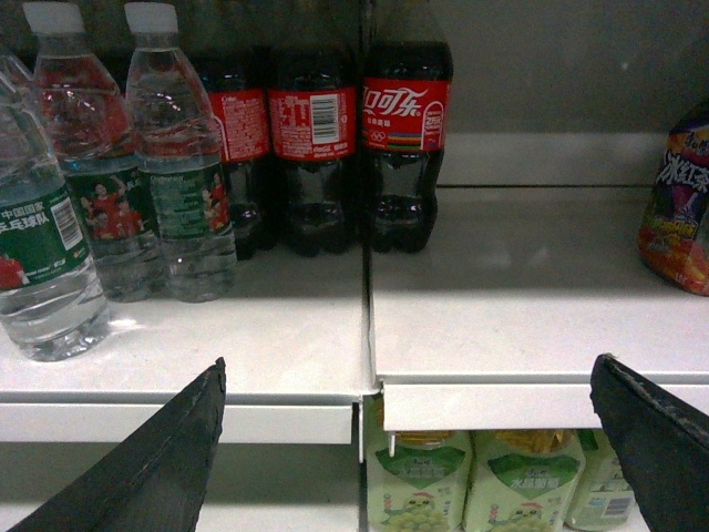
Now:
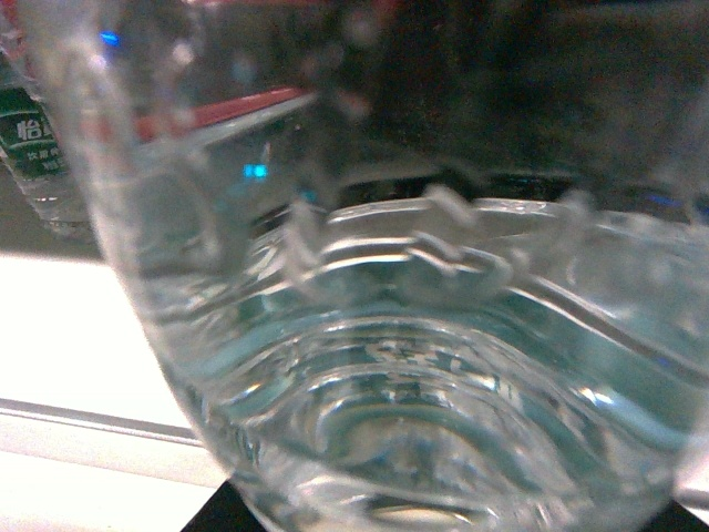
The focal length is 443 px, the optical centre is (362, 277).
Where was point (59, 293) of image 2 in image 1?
out of view
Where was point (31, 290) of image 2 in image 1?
out of view
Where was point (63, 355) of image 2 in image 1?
out of view
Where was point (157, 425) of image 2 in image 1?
[53, 392]
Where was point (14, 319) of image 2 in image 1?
out of view
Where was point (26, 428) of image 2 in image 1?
out of view
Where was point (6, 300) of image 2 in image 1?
out of view
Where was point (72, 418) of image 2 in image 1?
out of view
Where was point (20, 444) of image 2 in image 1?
out of view
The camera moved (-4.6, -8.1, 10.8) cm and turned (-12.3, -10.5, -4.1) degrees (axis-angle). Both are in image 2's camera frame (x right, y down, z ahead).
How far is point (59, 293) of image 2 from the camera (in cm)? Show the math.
In image 1: out of view, so can't triangulate
Depth by eye ≈ 30.0 cm
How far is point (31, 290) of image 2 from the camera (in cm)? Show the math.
In image 1: out of view, so can't triangulate
Depth by eye ≈ 30.3 cm
